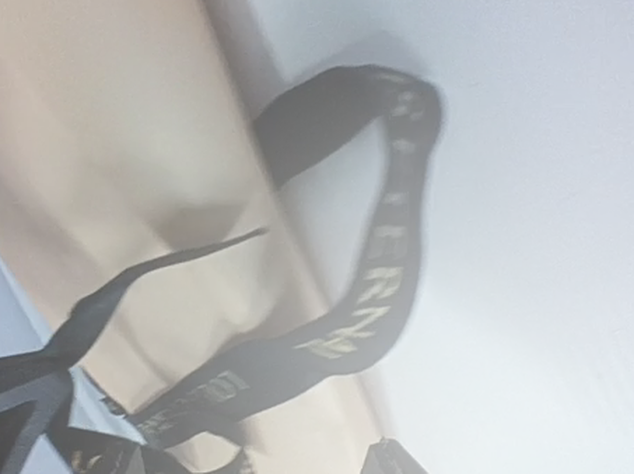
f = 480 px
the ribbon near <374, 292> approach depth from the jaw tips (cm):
2
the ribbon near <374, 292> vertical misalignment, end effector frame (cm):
3 up
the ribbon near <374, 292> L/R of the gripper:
right
